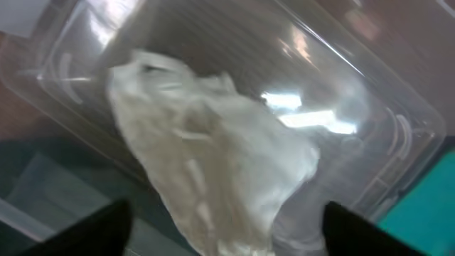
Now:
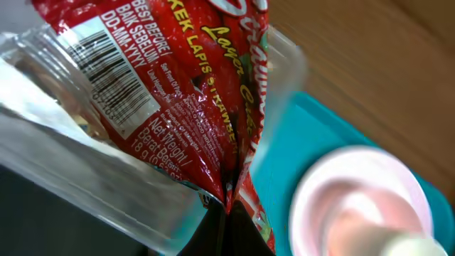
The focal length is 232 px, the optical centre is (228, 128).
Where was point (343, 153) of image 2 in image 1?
out of view
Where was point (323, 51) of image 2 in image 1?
out of view
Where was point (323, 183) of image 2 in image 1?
out of view
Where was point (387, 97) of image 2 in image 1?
out of view
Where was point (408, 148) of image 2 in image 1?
out of view
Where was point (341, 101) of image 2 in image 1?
out of view
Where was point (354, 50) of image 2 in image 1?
out of view
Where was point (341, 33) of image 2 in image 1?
out of view
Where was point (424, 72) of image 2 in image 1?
out of view
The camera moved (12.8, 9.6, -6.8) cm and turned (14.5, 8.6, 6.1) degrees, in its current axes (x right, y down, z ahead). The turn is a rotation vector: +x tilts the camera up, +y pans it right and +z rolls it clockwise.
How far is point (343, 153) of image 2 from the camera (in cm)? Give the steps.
Match in image 1: out of view, so can't triangulate
Depth by eye: about 28.5 cm
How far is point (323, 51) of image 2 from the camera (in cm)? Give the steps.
Match in image 1: out of view, so can't triangulate
Depth by eye: about 31.1 cm
